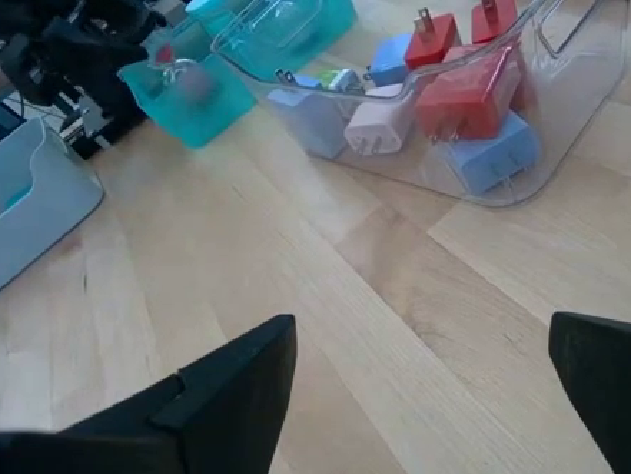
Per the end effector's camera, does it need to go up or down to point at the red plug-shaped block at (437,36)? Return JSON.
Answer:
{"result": "up"}
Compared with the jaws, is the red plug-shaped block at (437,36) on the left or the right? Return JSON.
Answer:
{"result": "right"}
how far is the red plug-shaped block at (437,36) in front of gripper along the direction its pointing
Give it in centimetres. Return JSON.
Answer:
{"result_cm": 23.9}
